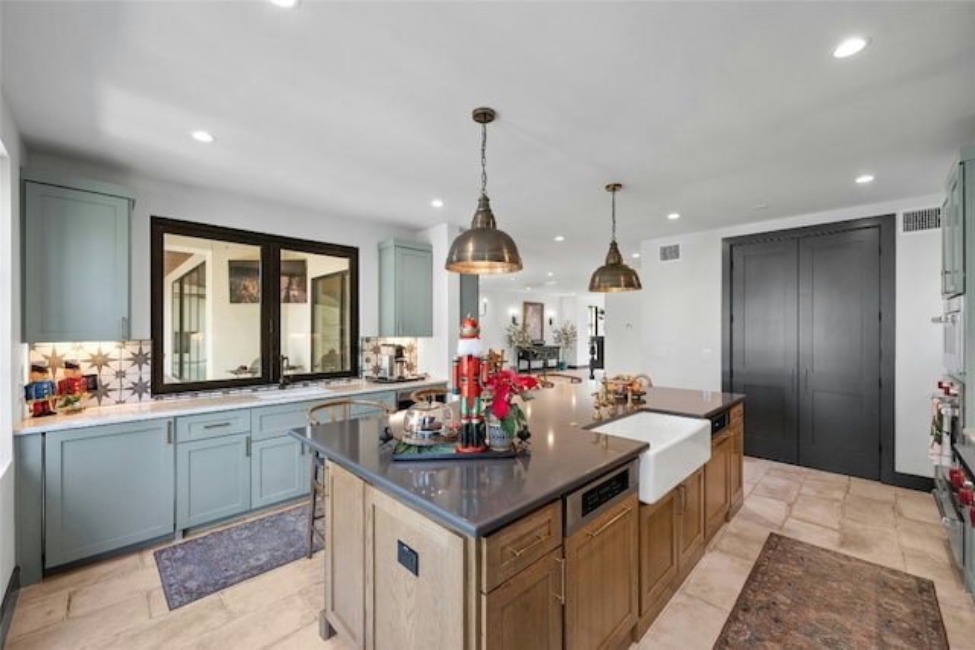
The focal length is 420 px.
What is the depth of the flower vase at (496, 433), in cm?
171.6
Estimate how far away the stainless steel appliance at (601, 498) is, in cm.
157.6
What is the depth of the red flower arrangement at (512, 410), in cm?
169.2
